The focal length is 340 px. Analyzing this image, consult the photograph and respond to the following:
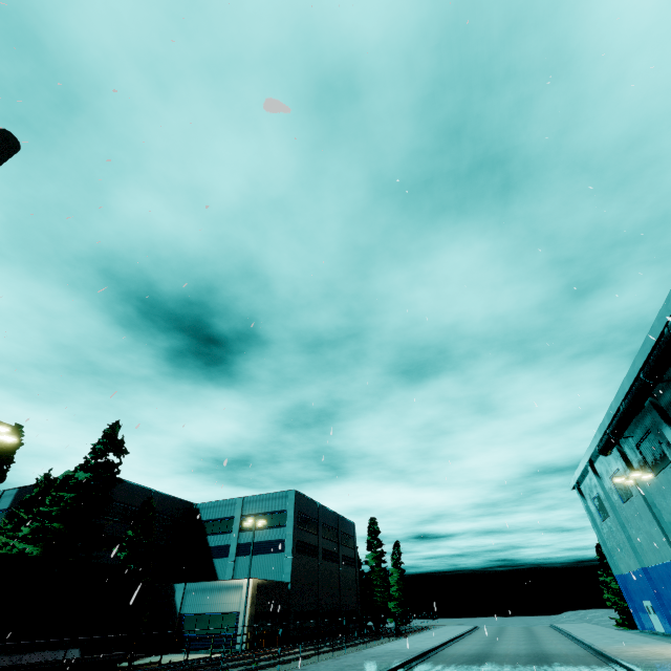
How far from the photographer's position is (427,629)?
53219 mm

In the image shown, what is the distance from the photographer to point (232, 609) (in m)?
31.7

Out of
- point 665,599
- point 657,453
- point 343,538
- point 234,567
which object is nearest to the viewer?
point 657,453

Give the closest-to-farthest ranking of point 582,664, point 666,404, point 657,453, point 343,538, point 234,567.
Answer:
1. point 582,664
2. point 666,404
3. point 657,453
4. point 234,567
5. point 343,538

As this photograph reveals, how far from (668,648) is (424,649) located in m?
16.0

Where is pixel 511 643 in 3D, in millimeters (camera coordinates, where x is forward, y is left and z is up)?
(31625, -16554, -29006)

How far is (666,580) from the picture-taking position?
30016mm

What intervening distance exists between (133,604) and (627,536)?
152 ft

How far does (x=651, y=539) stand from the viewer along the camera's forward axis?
3067 cm

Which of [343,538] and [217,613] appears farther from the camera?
[343,538]

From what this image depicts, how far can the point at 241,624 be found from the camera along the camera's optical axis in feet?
99.9

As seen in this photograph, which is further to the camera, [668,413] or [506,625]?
[506,625]

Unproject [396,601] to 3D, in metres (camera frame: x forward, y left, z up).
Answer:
(78.88, -14.42, -62.48)

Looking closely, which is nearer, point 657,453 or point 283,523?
point 657,453

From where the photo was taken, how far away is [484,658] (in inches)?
888

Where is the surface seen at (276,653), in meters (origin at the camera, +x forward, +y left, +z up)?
(26.89, 4.75, -25.50)

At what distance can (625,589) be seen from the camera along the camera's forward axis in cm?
3962

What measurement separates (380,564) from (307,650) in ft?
180

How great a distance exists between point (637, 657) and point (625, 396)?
16.6 metres

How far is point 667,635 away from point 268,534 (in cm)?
4126

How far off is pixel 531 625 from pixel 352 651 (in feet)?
165

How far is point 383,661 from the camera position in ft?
68.7

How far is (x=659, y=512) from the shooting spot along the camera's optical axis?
28.0 metres
